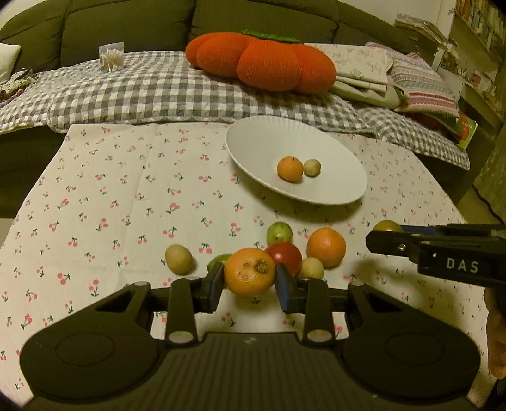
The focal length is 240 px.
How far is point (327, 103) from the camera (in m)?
0.494
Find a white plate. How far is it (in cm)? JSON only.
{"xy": [259, 142], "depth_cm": 35.0}
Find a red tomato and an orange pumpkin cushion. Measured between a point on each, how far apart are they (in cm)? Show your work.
Red tomato: at (285, 253), depth: about 20.6 cm
Orange pumpkin cushion: at (264, 64), depth: about 37.6 cm
Difference across the image: about 31.1 cm
Depth difference = 37.6 - 20.6 = 17.0 cm
Total distance = sqrt(difference across the image^2 + depth difference^2) = sqrt(31.1^2 + 17.0^2) = 35.4 cm
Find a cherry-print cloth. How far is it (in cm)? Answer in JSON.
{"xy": [122, 193], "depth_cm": 26.4}
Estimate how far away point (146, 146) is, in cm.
34.1
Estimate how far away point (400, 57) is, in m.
0.587
